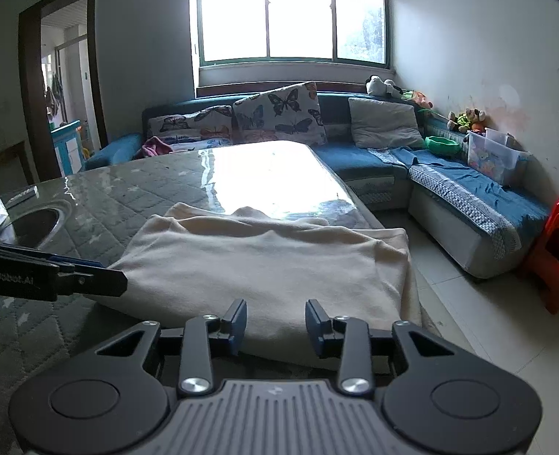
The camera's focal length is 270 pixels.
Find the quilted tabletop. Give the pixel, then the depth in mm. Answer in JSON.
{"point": [136, 205], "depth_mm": 392}
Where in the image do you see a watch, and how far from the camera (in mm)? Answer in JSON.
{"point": null, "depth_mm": null}
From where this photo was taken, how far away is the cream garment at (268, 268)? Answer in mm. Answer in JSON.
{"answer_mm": 228}
